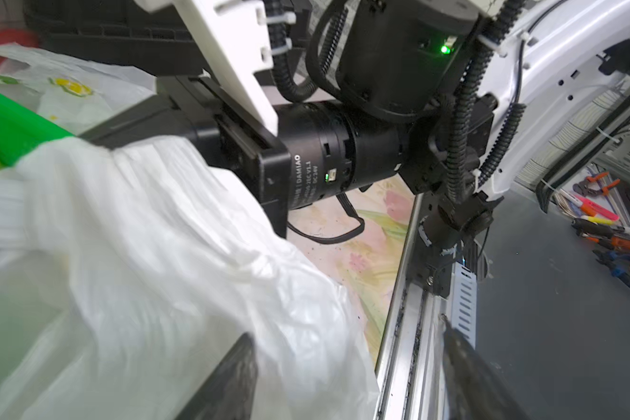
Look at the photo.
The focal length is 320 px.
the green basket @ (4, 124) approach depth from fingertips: 25.5 cm
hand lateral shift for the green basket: left 36.2 cm
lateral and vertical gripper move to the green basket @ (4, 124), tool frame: left 36.2 cm, down 2.5 cm
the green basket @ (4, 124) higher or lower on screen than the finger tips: higher
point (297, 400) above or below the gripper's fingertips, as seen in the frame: below
